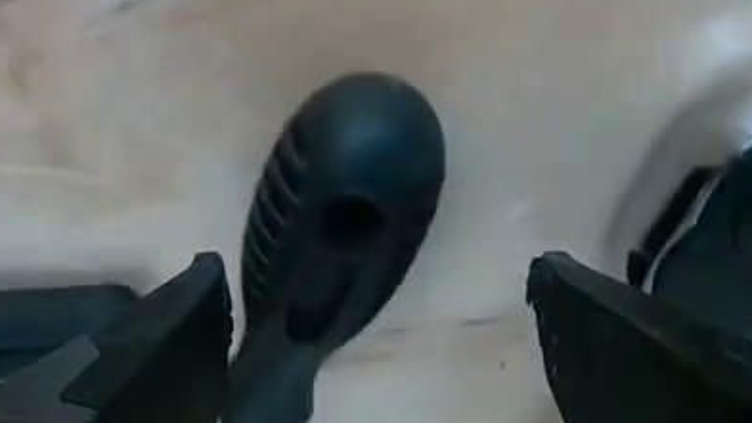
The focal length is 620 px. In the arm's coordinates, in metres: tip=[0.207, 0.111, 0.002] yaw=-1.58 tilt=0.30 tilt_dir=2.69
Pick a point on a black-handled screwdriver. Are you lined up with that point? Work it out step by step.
Black-handled screwdriver: pixel (354, 171)
Where the gripper would land: (385, 277)
Error right in the picture ≈ -0.006 m
Error up in the picture ≈ 0.023 m
Picture right, in the arm's axes = (cos(yaw), sin(yaw)) = (cos(-1.58), sin(-1.58)) = (-0.009, -1.000)
Picture up, in the arm's axes = (-sin(yaw), cos(yaw)) = (1.000, -0.009)
Move = error right × picture right + error up × picture up = -0.006 × (-0.009, -1.000) + 0.023 × (1.000, -0.009) = (0.023, 0.006) m
Goal = tip + move = (0.207, 0.111) + (0.023, 0.006) = (0.230, 0.117) m
Distance to move = √(0.023² + 0.006²) = 0.024 m
Lined up (within 0.02 m)? 0.024 ≥ 0.02, so no
